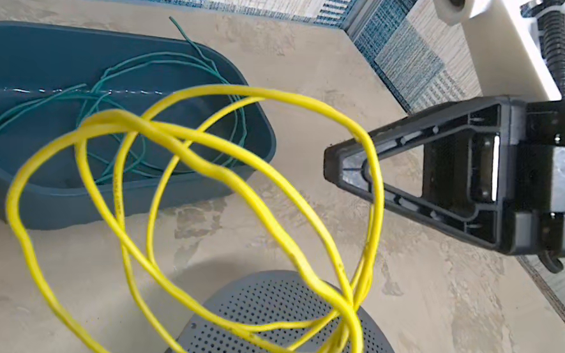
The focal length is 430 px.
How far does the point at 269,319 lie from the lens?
33.0 cm

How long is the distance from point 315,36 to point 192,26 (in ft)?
0.859

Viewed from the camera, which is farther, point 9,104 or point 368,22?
point 368,22

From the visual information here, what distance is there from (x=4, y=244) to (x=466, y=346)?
0.479m

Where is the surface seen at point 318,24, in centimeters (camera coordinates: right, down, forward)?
(7.8, -29.4, 87.4)

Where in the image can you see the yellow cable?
(373, 215)

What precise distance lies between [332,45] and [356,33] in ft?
0.459

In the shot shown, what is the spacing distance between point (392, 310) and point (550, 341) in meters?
0.309

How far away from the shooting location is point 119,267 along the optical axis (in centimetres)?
37.8

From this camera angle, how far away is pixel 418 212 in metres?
0.197

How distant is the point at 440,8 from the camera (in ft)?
0.720

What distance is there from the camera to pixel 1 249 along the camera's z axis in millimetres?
348

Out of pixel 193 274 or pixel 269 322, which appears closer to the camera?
pixel 269 322

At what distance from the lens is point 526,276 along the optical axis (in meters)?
0.672

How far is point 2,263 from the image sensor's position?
1.123ft

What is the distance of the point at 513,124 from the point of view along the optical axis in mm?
183

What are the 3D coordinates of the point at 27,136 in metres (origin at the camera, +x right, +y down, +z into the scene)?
(-0.210, -0.033, 0.406)

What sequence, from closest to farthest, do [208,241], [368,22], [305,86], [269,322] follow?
[269,322], [208,241], [305,86], [368,22]
